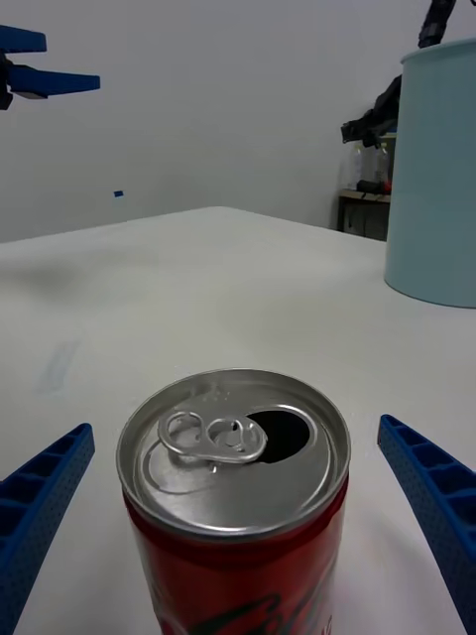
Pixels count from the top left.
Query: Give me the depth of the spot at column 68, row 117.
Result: 44.9 in
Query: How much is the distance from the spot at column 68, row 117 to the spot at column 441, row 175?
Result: 45.1 in
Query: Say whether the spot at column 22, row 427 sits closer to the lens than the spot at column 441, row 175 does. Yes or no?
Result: yes
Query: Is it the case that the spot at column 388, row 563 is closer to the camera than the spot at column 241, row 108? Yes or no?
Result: yes
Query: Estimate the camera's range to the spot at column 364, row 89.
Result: 69.1 in
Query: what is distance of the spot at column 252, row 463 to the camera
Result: 3.3 in
